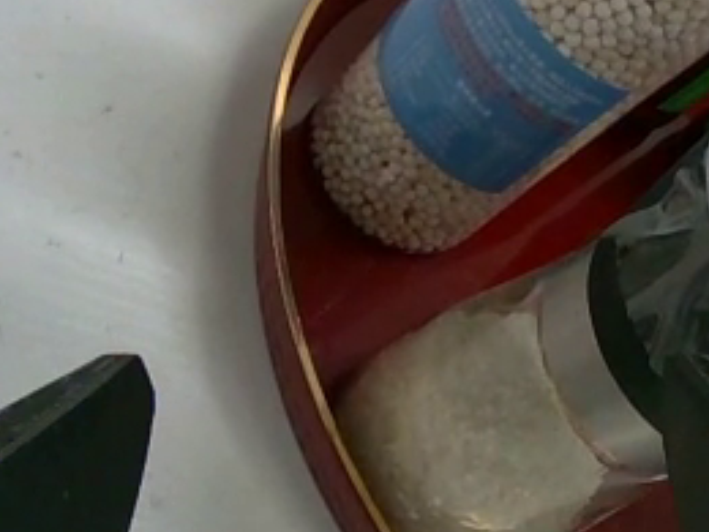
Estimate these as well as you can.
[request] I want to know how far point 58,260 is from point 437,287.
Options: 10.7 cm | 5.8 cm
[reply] 10.7 cm
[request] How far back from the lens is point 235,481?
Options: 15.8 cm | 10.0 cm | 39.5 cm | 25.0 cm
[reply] 25.0 cm
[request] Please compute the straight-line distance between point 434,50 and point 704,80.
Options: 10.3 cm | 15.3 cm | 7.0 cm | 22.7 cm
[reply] 15.3 cm
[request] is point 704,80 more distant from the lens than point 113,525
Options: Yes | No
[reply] Yes
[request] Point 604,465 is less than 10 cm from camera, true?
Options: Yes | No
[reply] No
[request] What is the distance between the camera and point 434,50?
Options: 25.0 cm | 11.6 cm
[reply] 25.0 cm
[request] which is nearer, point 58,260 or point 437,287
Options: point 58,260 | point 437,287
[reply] point 58,260
